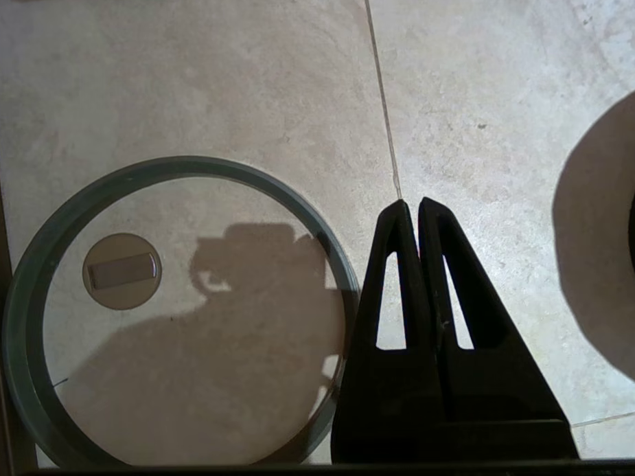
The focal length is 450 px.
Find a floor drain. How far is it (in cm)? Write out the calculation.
Location: (122, 262)
Opposite edges: (82, 271), (160, 271)
Span in pixels = 160 − 82 = 78 px
Real span ≈ 5.7 cm
Depth = focal length × real span / span in pixels = 450 × 5.7 / 78 = 32.9 cm
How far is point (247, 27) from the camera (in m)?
0.352
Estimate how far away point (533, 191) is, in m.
0.364
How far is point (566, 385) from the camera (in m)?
0.357
